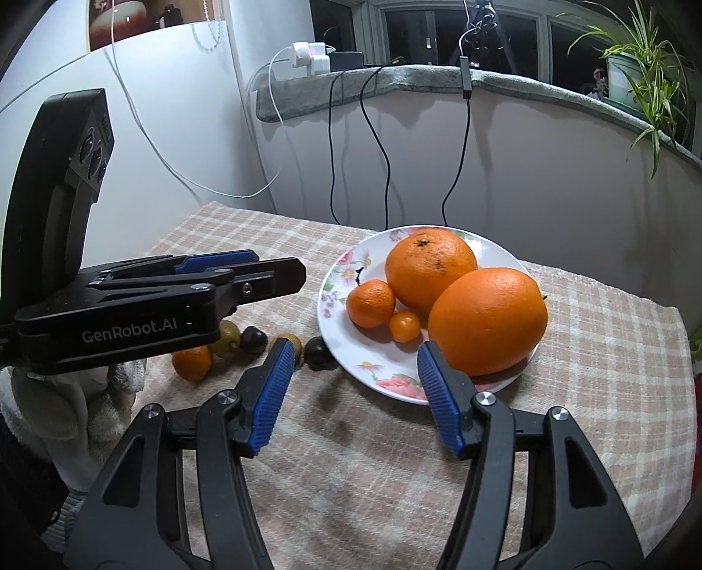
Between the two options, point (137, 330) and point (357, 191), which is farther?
point (357, 191)

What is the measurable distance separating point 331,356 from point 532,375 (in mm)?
157

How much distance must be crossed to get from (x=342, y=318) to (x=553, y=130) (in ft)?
1.27

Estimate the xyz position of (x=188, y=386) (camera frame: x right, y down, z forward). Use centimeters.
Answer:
(-14.4, 9.5, 18.9)

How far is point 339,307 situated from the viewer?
0.691ft

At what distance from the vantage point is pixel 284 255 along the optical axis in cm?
30.8

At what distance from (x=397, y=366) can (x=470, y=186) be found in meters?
0.35

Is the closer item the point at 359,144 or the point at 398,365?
the point at 398,365

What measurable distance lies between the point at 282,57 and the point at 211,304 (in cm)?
68.6

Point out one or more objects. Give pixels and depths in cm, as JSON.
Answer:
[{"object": "floral white plate", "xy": [338, 281], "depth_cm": 22.6}, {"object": "tiny orange fruit", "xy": [405, 326], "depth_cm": 18.5}, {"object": "mandarin", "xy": [371, 303], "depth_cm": 18.8}]

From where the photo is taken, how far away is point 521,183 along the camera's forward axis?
0.35m

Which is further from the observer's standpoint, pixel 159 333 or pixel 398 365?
pixel 398 365

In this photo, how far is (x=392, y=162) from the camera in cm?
43.9

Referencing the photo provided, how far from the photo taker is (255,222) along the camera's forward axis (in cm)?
37.9

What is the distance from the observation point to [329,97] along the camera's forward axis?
392 mm

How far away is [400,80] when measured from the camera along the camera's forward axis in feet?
1.04

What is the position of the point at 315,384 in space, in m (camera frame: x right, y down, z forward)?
(-0.028, 0.080, 0.189)

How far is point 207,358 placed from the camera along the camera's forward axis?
189mm
